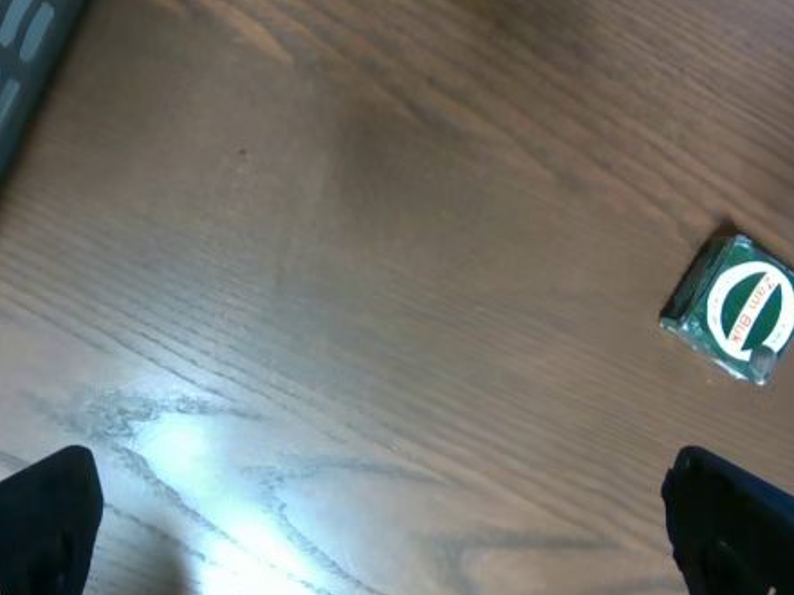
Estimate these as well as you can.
1. the green packet how wide
A rough figure will do.
7 centimeters
